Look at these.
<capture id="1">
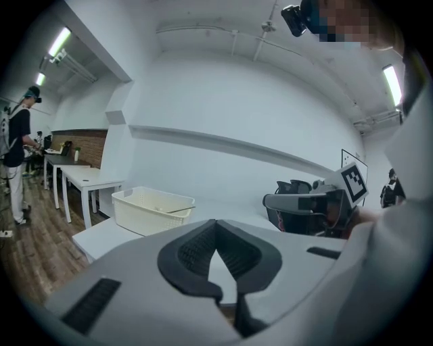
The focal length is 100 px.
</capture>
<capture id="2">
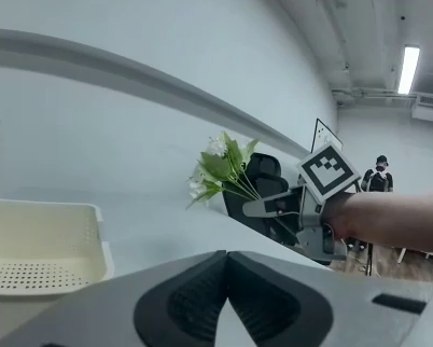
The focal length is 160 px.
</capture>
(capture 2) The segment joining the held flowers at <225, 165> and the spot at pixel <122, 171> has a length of 878 millimetres.
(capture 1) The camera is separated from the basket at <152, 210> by 324 millimetres.
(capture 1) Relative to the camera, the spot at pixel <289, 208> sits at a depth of 136 millimetres.
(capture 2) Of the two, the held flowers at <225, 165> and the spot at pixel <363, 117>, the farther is the spot at pixel <363, 117>.
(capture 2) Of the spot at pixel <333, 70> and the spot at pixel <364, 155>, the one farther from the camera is the spot at pixel <364, 155>.
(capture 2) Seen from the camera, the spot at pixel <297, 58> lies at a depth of 1788 millimetres.
